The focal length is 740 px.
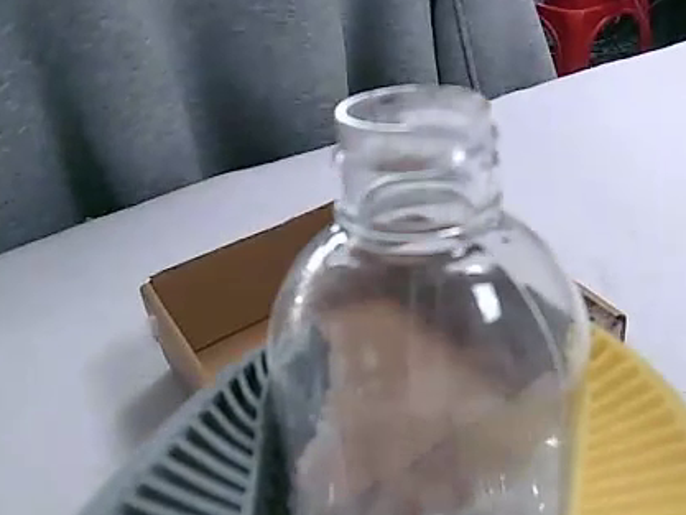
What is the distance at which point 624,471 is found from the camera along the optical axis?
0.090m

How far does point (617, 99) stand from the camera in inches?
20.55

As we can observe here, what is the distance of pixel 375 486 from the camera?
9.9cm

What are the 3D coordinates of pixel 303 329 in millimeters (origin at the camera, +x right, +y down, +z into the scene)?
(-5, 10, 102)

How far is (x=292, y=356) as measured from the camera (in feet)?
0.338

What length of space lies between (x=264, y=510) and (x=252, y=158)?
1.513 feet

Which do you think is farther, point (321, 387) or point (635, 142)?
point (635, 142)

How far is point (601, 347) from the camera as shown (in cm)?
11.0

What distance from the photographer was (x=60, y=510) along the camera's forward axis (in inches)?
12.51

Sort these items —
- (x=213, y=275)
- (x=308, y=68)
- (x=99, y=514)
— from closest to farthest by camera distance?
(x=99, y=514) → (x=213, y=275) → (x=308, y=68)

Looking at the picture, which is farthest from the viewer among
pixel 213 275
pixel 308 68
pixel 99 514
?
pixel 308 68

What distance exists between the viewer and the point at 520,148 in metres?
0.486

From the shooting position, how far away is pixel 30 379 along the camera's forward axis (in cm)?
37.8

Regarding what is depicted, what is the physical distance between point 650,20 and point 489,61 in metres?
1.148

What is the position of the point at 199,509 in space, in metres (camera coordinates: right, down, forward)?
(-0.016, 0.028, 0.088)

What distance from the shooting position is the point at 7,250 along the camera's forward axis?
1.549 feet

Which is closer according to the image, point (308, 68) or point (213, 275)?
point (213, 275)

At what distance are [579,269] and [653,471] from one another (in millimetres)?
317

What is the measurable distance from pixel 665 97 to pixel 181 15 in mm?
340

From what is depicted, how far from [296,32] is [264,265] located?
0.590ft

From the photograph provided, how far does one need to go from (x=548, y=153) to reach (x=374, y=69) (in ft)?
0.484

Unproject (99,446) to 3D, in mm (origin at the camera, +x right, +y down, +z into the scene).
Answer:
(-105, 82, 340)

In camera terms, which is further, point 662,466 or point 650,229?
point 650,229
